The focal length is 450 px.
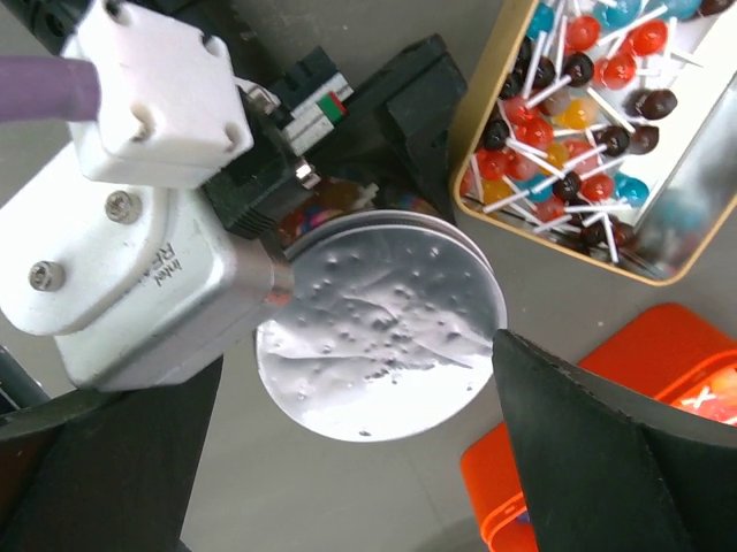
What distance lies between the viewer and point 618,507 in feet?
0.250

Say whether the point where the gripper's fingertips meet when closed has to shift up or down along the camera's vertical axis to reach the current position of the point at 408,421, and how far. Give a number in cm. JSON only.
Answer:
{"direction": "down", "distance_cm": 3.2}

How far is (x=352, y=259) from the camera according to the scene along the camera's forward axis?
13.8cm

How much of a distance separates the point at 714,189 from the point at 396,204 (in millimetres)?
149

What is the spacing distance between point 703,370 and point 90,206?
276mm

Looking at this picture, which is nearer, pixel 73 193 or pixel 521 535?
pixel 73 193

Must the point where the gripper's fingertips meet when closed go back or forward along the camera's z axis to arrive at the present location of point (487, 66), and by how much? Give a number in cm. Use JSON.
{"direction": "forward", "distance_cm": 4.1}

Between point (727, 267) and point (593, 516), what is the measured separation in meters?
0.257

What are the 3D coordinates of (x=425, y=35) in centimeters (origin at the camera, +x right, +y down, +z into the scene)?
(2.6, -11.1, 20.3)

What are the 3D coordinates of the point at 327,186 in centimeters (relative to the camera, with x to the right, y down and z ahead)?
(-1.8, -4.1, 19.8)

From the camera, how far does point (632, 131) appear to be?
21.3 cm

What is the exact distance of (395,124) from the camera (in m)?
0.128

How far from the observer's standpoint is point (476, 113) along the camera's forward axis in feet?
0.597

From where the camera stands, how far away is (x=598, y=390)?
94 millimetres

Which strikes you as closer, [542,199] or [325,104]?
[325,104]

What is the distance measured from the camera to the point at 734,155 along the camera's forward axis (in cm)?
20.2

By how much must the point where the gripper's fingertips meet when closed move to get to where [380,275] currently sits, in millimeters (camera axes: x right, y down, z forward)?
(8, -22, -7)

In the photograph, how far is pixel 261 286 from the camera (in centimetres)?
7.9

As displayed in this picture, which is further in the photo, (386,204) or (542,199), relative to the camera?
(542,199)

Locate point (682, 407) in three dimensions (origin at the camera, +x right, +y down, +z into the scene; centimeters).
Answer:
(20.9, 8.5, 29.7)

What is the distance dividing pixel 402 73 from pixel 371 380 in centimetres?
9.8

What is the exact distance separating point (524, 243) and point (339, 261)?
0.148 meters

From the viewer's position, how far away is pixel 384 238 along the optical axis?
5.39 inches

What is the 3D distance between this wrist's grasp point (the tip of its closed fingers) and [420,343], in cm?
2.2

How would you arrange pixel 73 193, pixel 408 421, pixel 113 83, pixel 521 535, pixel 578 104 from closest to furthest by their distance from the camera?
pixel 113 83 → pixel 73 193 → pixel 408 421 → pixel 578 104 → pixel 521 535

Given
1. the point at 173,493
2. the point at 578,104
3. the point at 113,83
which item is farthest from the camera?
the point at 578,104

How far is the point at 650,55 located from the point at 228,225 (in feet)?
0.720
